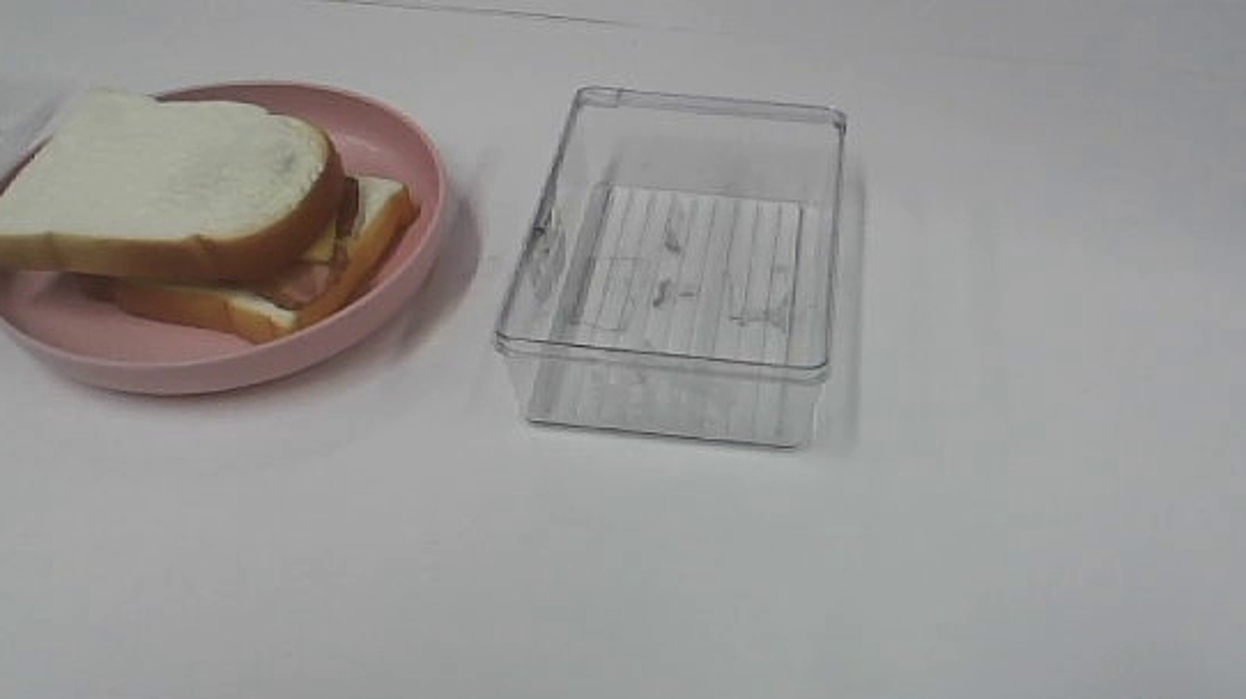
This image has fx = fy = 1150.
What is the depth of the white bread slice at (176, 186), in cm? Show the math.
Actual size: about 13.4 cm
Endpoints: (18, 175), (336, 199)
Size in the image = sqrt((336 - 18)^2 + (199 - 175)^2) = 319 px
Depth = focal length * actual size / size in the image = 1150 * 13.4 / 319 = 48.3 cm
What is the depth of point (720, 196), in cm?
59.1
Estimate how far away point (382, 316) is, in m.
0.50
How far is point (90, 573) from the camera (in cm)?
42.9
